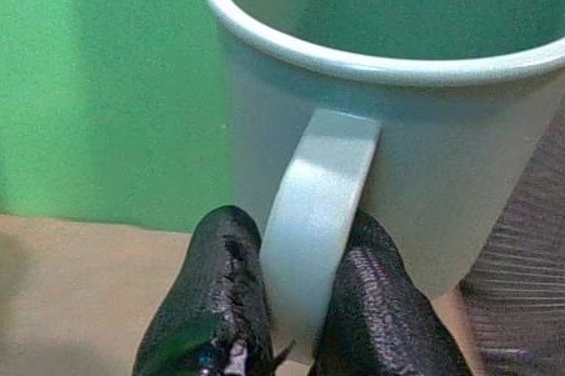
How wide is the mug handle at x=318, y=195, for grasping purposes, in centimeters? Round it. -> 1 cm.
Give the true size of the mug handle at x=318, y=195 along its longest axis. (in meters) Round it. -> 0.04 m.
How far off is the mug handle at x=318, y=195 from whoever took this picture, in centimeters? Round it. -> 7 cm.
